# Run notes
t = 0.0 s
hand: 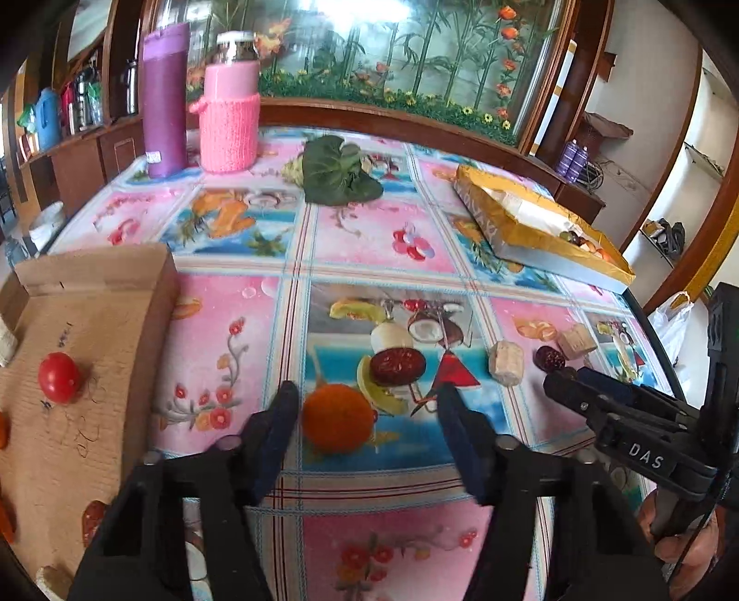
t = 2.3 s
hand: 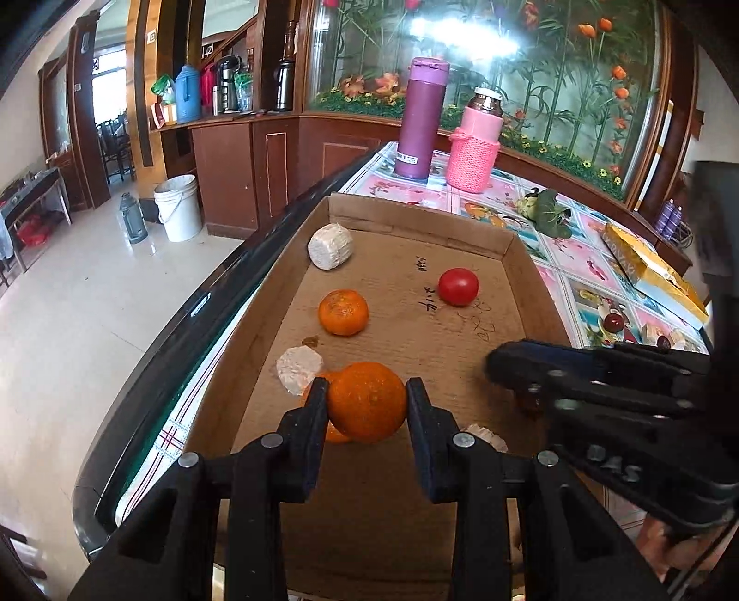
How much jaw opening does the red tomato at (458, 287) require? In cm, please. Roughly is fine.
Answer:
3
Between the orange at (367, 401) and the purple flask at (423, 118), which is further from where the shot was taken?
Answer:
purple flask
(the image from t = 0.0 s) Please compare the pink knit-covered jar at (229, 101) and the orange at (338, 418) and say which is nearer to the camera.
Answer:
orange
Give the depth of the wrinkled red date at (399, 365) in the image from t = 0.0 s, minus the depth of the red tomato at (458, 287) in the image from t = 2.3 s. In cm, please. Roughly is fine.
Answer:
-6
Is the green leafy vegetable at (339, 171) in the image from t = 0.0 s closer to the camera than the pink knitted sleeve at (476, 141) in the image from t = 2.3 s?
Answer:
yes
